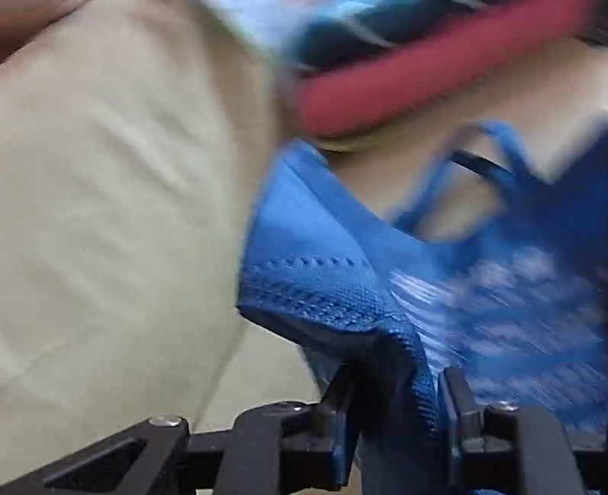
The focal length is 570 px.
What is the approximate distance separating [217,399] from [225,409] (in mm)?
39

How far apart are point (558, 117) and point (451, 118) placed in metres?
0.22

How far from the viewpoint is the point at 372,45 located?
2.940ft

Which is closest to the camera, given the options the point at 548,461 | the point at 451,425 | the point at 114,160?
the point at 548,461

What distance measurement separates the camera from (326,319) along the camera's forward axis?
12.6 centimetres

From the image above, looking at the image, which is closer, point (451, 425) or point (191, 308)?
point (451, 425)

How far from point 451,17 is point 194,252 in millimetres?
527

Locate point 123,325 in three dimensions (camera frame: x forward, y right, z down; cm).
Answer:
(64.7, -21.4, 8.9)

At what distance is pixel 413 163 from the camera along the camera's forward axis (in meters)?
0.80

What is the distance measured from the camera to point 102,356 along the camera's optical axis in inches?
23.98

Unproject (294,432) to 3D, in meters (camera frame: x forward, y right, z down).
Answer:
(0.103, -0.002, 0.034)

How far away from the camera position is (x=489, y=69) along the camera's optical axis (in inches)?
32.95

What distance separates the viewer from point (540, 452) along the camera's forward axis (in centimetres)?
8.0

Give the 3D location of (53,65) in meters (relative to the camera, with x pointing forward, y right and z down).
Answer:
(0.772, -0.386, -0.268)

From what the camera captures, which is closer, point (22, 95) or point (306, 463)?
point (306, 463)

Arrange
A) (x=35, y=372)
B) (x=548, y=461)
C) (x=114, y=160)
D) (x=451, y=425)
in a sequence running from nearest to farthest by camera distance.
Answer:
(x=548, y=461), (x=451, y=425), (x=35, y=372), (x=114, y=160)

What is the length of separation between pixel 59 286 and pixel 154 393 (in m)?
0.16

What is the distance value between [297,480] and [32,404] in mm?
530

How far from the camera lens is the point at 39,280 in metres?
0.60

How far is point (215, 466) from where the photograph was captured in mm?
96

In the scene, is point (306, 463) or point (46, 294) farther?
point (46, 294)

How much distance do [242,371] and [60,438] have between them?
23.6 cm

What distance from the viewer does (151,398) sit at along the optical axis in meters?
0.62
